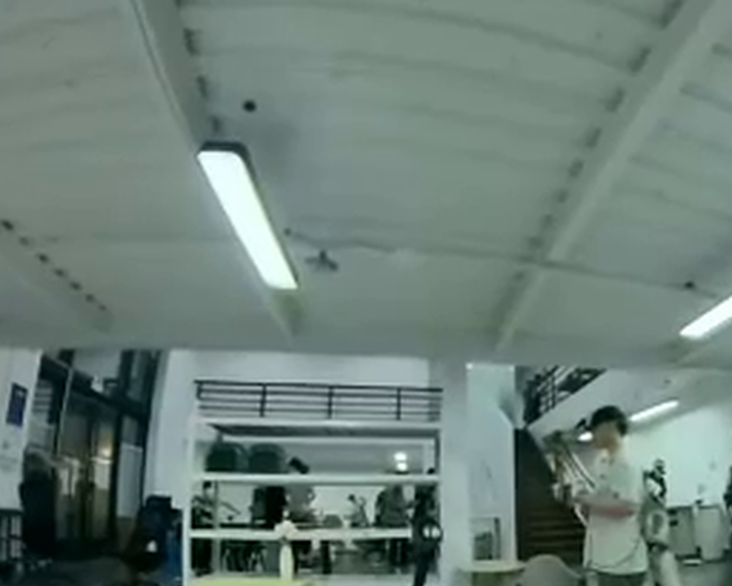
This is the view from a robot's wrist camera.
Of the spot at (x=447, y=135) and the spot at (x=390, y=215), the one sitting further away is the spot at (x=390, y=215).
From the spot at (x=390, y=215) to the spot at (x=447, y=135) it is 0.7 m.
Measured from the camera, the spot at (x=390, y=155) is 2.3 m away.
The distance of the spot at (x=204, y=284) from the spot at (x=610, y=58) is about 3.3 m.
The camera sees the spot at (x=610, y=58) at a depth of 1.5 m.
